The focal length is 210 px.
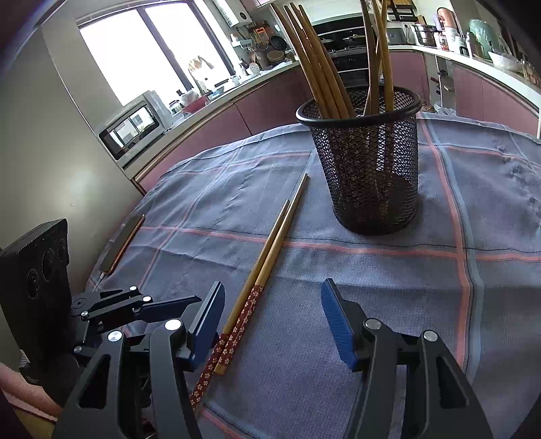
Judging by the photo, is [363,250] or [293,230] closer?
[363,250]

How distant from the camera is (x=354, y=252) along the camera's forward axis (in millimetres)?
148

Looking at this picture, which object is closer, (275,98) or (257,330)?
(257,330)

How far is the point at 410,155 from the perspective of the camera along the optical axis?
0.102 m

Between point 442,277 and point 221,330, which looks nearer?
point 442,277

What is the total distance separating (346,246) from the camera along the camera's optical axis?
153mm

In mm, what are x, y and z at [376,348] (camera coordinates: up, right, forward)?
(-42, 38, 60)

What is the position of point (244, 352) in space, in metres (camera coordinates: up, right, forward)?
(-0.084, -0.019, 0.130)

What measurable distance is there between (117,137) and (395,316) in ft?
3.455

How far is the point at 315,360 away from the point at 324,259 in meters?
0.076

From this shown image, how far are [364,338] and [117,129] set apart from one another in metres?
1.046

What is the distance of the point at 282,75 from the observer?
1418 millimetres

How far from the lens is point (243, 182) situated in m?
0.285

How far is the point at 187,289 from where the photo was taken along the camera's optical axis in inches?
7.67

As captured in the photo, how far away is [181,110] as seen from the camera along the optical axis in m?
1.001

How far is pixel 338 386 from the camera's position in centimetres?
9.0

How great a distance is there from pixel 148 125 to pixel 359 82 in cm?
199.7
